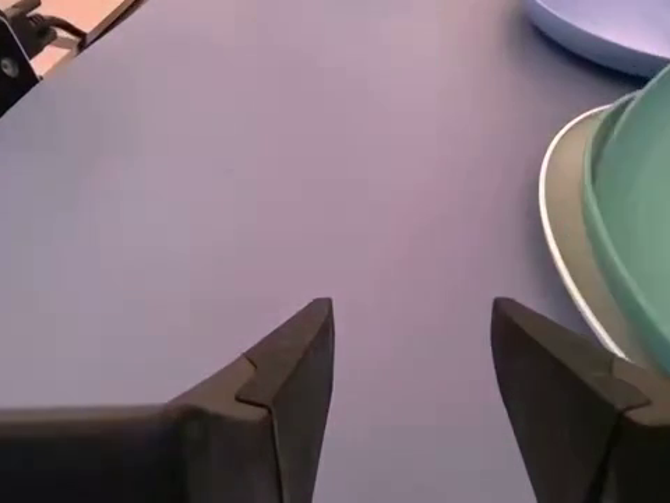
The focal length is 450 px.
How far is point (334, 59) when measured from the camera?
320mm

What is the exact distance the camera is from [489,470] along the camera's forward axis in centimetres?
15.7

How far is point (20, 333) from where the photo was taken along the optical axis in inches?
7.13

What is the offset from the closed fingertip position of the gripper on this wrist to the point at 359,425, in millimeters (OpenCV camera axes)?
(-9, 45, 58)

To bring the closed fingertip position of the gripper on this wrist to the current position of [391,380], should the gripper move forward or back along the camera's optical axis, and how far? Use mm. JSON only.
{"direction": "forward", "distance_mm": 69}

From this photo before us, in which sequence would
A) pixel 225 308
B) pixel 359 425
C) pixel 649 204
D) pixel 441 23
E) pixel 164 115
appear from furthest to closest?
pixel 441 23, pixel 164 115, pixel 649 204, pixel 225 308, pixel 359 425

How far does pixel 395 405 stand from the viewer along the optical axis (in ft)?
0.559

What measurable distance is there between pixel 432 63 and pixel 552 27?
10.5 centimetres

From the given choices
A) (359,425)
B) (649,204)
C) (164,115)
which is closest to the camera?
(359,425)

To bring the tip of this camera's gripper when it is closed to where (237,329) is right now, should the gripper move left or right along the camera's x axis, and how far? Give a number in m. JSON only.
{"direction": "left", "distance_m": 0.058}

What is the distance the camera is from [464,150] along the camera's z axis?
0.268 metres

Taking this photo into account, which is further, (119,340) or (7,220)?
(7,220)

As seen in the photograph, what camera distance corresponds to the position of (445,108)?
29.3cm

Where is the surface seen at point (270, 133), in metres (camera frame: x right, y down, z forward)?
(-0.037, -0.068, 0.265)

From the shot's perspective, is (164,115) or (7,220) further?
(164,115)

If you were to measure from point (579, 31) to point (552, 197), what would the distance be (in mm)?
178

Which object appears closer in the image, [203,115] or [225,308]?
[225,308]

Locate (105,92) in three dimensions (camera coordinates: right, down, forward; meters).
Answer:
(-0.136, -0.094, 0.278)

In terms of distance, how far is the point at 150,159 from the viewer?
0.803 feet

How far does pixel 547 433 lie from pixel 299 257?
14.7 centimetres

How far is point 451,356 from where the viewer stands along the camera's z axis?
18.4 cm

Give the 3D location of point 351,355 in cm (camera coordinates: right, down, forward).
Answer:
(0.7, 4.2, 18.2)

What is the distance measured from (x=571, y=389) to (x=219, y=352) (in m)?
0.140

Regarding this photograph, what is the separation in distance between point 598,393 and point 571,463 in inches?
0.64

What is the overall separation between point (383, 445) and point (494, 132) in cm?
20.7

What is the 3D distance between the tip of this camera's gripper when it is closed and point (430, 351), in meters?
0.083

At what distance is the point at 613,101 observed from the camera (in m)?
0.314
